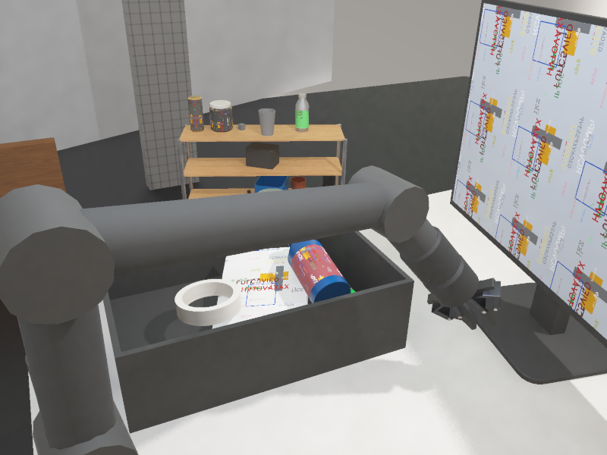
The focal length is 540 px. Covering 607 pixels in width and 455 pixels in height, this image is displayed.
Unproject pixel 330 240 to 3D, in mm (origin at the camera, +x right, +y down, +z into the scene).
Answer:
(48, 24, 964)

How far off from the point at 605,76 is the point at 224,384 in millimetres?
606

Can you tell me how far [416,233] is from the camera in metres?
0.600

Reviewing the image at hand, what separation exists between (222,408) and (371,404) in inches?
7.62

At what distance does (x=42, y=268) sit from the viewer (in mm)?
310

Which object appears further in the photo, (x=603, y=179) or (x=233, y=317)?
(x=233, y=317)

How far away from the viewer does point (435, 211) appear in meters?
1.212

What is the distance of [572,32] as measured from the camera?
2.295ft

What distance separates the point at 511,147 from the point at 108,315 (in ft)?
2.122

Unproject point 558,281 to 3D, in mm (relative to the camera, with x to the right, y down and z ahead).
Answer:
(367, 78, 772)

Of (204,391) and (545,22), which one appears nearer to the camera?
(204,391)

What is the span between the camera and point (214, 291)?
836 millimetres

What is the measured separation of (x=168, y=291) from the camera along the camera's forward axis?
0.918 metres

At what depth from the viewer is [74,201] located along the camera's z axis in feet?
1.206

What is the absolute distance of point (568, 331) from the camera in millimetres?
828

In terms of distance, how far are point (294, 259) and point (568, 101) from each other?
43.9cm

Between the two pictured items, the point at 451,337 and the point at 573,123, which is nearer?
the point at 573,123

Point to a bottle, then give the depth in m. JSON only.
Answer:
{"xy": [316, 271], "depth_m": 0.779}
